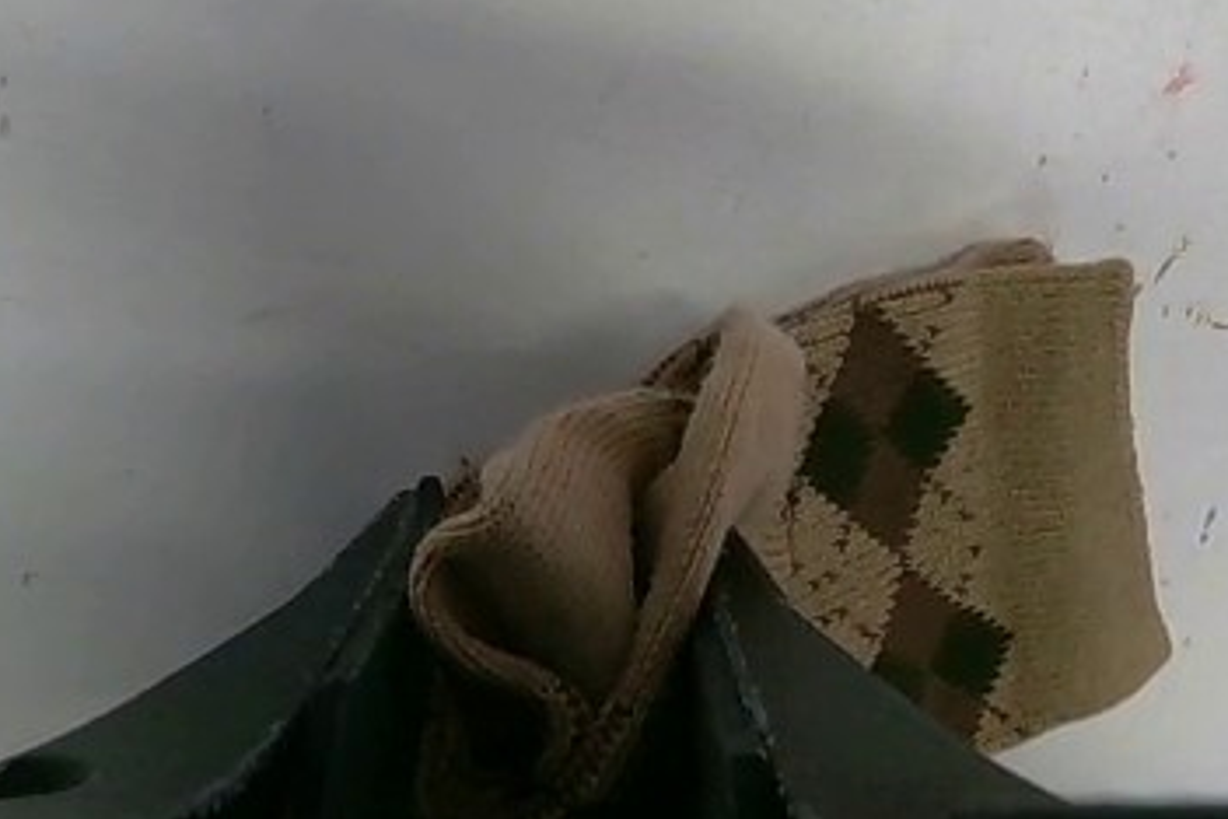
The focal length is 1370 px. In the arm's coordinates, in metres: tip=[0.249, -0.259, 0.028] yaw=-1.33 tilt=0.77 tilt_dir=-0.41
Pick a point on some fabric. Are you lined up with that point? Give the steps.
Fabric: pixel (911, 442)
Going straight down, the gripper lands at: (566, 528)
Gap right in the picture ≈ 0.057 m
Gap up in the picture ≈ -0.003 m
Picture right, in the arm's axes = (cos(yaw), sin(yaw)) = (cos(-1.33), sin(-1.33)) = (0.238, -0.971)
Picture up, in the arm's axes = (-sin(yaw), cos(yaw)) = (0.971, 0.238)
Move = gap right · picture right + gap up · picture up = 0.057 · (0.238, -0.971) + (-0.003) · (0.971, 0.238) = (0.011, -0.056) m
New position = tip + move = (0.249, -0.259) + (0.011, -0.056) = (0.260, -0.315) m
Distance to move = √(0.011² + (-0.056)²) = 0.057 m
Lined up (within 0.02 m)? 0.057 ≥ 0.02, so no
